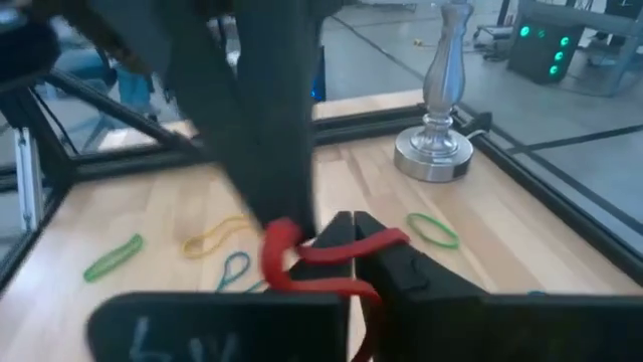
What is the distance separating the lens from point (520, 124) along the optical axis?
2.402 m

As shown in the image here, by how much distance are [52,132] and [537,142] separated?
2533mm

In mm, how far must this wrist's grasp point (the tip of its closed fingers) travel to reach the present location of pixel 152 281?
369

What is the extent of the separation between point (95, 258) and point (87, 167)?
8.98 inches

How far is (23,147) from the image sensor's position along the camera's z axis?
49.4 cm

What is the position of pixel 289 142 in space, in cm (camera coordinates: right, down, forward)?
(-0.6, -0.7, 6.4)

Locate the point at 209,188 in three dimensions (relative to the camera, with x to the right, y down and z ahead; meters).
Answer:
(-0.183, 0.015, 0.536)

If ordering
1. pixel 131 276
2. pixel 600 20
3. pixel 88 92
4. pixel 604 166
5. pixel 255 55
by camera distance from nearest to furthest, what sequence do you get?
pixel 255 55 → pixel 131 276 → pixel 88 92 → pixel 604 166 → pixel 600 20

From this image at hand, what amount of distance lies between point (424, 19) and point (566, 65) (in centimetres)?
210.1

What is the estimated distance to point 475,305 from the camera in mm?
40

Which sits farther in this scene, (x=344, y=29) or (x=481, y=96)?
(x=344, y=29)

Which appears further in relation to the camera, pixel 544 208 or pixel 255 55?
pixel 544 208

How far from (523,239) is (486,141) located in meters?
0.224

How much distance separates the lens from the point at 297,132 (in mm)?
64

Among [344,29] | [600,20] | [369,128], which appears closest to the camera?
[369,128]

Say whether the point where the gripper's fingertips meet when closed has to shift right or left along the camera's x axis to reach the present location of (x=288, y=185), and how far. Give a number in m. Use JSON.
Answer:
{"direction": "left", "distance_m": 0.017}

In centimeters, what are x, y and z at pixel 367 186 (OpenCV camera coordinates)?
(7.2, 1.1, 51.9)

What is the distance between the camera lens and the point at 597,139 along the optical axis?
2193 millimetres

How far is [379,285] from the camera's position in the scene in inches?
3.09

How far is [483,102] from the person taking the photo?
2.740 m

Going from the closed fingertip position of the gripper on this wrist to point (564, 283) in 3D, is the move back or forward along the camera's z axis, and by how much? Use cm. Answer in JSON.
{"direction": "forward", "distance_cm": 25.3}

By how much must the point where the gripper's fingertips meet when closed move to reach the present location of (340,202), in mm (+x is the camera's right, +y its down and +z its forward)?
(17, 16, 383)

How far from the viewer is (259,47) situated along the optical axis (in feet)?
0.204

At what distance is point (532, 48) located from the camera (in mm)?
2994

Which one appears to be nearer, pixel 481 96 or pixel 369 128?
pixel 369 128

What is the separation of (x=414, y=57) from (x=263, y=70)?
367.4cm

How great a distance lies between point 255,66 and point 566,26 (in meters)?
3.564
